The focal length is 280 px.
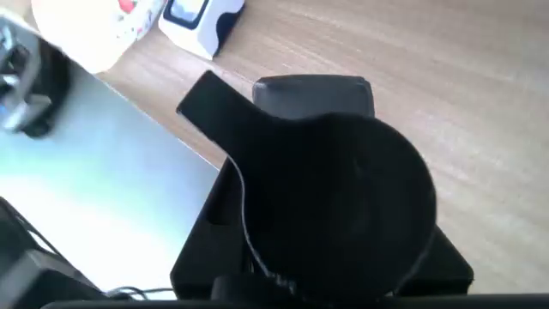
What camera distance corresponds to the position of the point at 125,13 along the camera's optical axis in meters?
0.516

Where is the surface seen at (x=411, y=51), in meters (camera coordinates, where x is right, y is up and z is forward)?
(0.168, 0.125, 0.343)

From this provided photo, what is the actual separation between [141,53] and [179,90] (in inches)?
5.89

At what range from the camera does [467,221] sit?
0.928ft

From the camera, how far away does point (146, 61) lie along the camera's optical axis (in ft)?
1.777

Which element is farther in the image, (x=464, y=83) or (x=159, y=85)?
(x=159, y=85)

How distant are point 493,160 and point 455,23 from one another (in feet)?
0.552

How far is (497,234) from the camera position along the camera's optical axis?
0.270 m

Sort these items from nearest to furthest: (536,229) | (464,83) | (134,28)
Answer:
(536,229) → (464,83) → (134,28)

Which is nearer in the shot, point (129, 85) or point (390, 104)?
point (390, 104)

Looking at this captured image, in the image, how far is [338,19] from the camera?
0.394 metres

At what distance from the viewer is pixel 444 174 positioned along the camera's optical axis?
0.983 ft

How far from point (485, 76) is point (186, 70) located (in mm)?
431

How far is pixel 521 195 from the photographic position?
27.0 cm

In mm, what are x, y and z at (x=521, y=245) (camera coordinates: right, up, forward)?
(232, -88, 261)

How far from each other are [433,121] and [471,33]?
112 millimetres

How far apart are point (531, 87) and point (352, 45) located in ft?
0.652

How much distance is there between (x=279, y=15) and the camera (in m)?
0.437

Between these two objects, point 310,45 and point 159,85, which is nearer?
point 310,45

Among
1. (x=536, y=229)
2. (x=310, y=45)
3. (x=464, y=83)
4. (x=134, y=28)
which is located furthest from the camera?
(x=134, y=28)

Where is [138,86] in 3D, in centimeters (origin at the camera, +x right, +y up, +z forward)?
(-26.0, 12.7, 53.4)

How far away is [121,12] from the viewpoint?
516 mm

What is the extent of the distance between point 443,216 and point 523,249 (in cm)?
6.9
